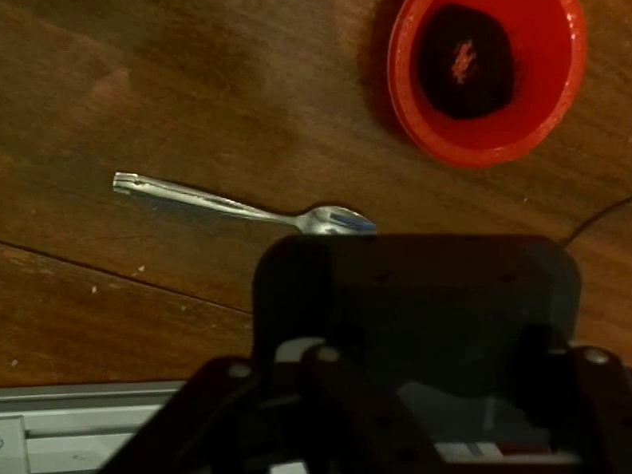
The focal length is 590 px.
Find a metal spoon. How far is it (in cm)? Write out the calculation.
Pixel: (216, 203)
Endpoints: (112, 186), (376, 228)
Apparent span = sqrt((376 - 112)**2 + (228 - 186)**2) = 267 px
Physical span ~ 20.5 cm
Distance from the camera = focal length * physical span / apparent span = 590 * 20.5 / 267 = 45.3 cm
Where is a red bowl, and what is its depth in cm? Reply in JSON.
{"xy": [548, 56], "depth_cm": 44.4}
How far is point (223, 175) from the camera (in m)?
0.451
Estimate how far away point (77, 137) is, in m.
0.421
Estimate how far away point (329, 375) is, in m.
0.116
